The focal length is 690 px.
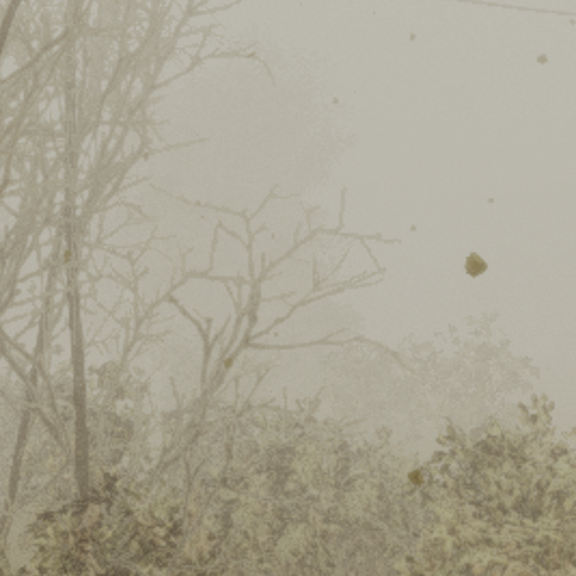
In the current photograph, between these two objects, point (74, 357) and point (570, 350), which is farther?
point (570, 350)

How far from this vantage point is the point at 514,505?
787cm

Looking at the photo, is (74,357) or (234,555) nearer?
(74,357)

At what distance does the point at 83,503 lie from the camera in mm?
8058

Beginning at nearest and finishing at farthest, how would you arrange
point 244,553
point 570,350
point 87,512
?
point 87,512, point 244,553, point 570,350

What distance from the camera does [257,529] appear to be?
983 cm

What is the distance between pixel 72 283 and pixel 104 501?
2.44 meters

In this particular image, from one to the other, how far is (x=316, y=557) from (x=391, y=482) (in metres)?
2.60

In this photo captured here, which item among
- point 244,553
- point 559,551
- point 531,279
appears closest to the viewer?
point 559,551

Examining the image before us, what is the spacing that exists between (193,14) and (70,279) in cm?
379

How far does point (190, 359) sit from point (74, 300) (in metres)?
17.4

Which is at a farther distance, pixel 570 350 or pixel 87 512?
pixel 570 350

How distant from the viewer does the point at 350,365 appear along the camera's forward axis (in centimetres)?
2389

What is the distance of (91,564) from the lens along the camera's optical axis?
7403 millimetres

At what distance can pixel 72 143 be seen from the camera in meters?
7.83

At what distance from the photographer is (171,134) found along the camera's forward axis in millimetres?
32342

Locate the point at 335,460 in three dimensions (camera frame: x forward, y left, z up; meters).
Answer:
(10.31, -0.61, -2.37)

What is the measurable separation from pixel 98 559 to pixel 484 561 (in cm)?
400
